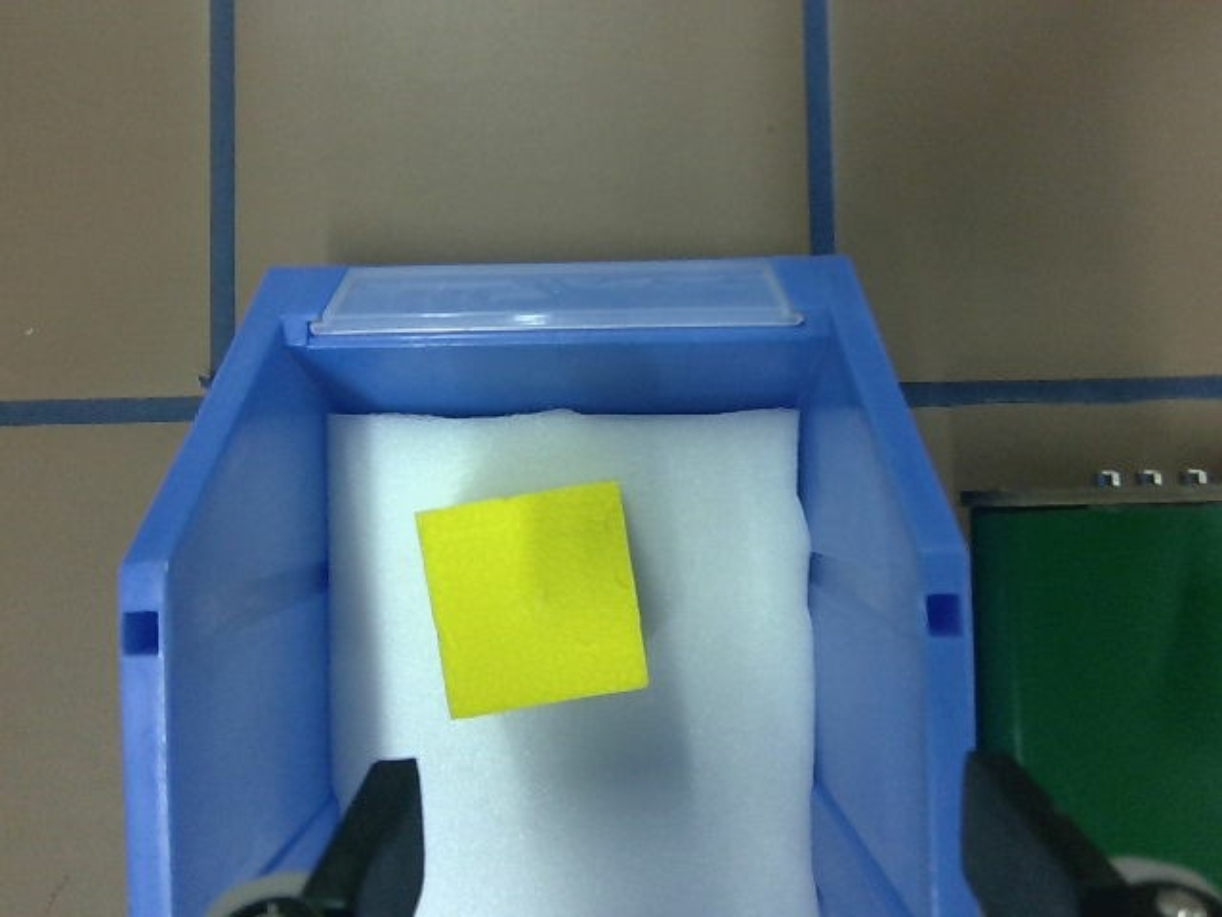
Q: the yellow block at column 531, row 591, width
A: About 5.8 centimeters.
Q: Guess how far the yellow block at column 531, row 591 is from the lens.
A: About 25.4 centimeters.
